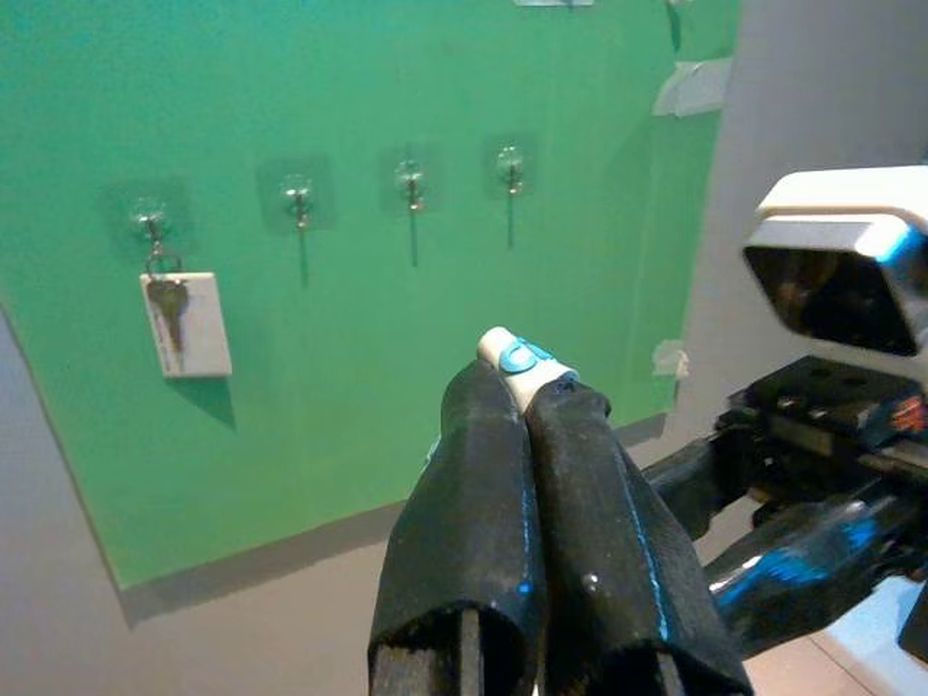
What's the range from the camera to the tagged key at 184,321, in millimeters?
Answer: About 418 mm from the camera.
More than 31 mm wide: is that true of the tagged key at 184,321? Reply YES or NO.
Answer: YES
